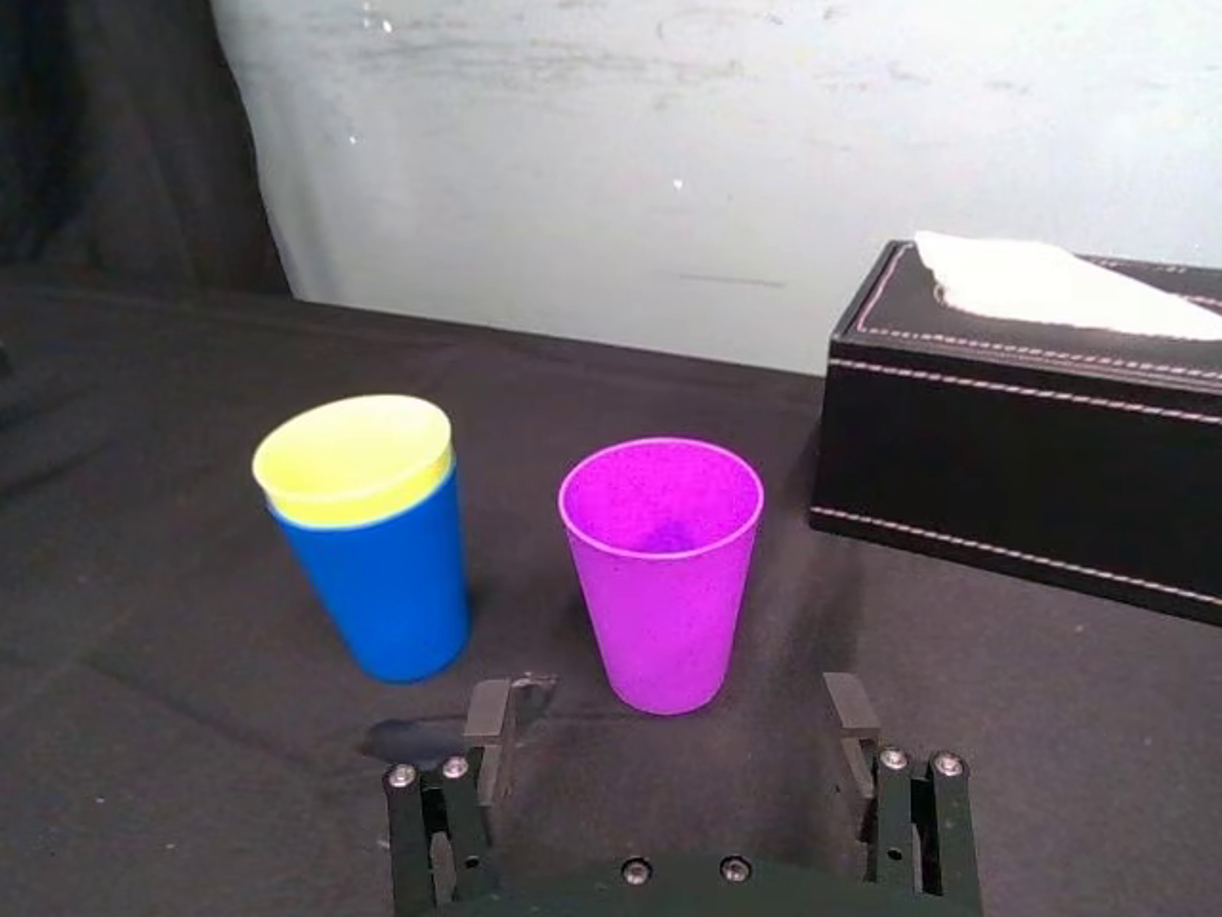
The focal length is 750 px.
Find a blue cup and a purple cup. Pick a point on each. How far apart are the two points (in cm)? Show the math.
Blue cup: pixel (388, 577), depth ≈ 24.6 cm
Purple cup: pixel (659, 514), depth ≈ 27.6 cm
Difference across the image ≈ 9.2 cm
Depth difference = 27.6 − 24.6 = 3.0 cm
Straight-line distance = √(difference across the image² + depth difference²) = √(9.2² + 3.0²) = 9.7 cm
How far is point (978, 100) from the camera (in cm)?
56.3
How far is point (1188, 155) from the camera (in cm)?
52.7
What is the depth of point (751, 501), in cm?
24.1
